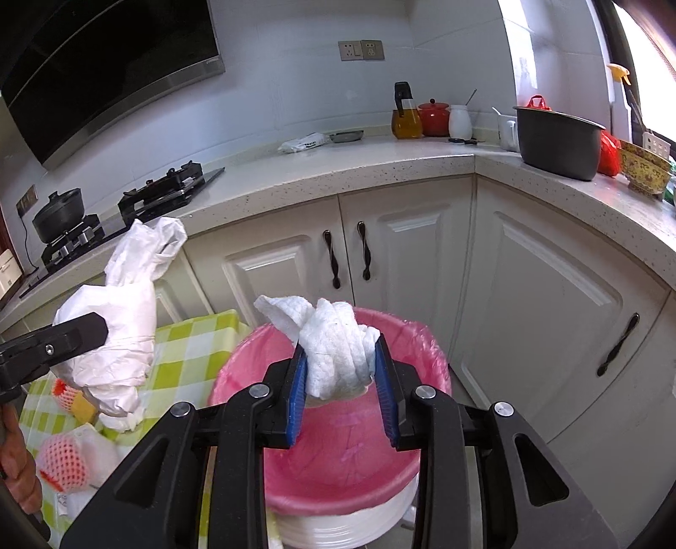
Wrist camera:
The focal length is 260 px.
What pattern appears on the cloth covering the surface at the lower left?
Checkered
I want to know how far the bin located at (338, 456) is from the camera. Give it in m. A rough figure will do. Reply in plain English.
Its depth is about 0.27 metres.
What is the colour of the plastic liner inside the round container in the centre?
Pink
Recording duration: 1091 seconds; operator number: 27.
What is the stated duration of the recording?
1091 seconds
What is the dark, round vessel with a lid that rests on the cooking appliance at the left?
A cooking pot
Report the depth value at the hob located at (161, 190). Give it in m. A rough figure will do. Reply in plain English.
Roughly 0.51 metres.
